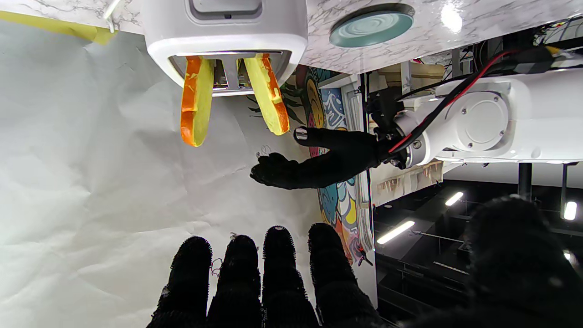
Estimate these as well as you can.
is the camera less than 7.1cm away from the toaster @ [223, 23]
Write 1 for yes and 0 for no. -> 0
